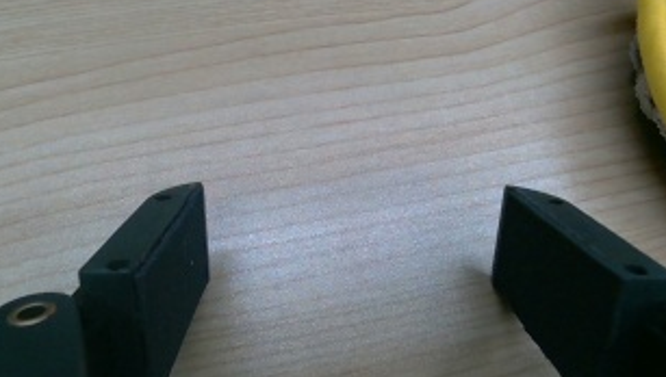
Who is nearer to the camera, pixel x=309, y=371 or pixel x=567, y=161? Use a full sentence.
=> Between pixel x=309, y=371 and pixel x=567, y=161, the one closer to the camera is pixel x=309, y=371.
Who is nearer to the camera, pixel x=111, y=313 or pixel x=582, y=146? Use a full sentence.
=> Between pixel x=111, y=313 and pixel x=582, y=146, the one closer to the camera is pixel x=111, y=313.
Who is nearer to the camera, pixel x=100, y=37 or pixel x=322, y=248? Use a full sentence.
=> Between pixel x=100, y=37 and pixel x=322, y=248, the one closer to the camera is pixel x=322, y=248.
Please tell me the depth of pixel x=636, y=193 as seen from the camera. Give it in centimeters. Use a full sentence.
=> Pixel x=636, y=193 is at a depth of 12.5 cm.
I need the actual distance from pixel x=111, y=313 to pixel x=100, y=37, not the on-screen one. Give it in centimeters. Use a full sentence.
=> Measured point to point, pixel x=111, y=313 and pixel x=100, y=37 are 11.1 cm apart.
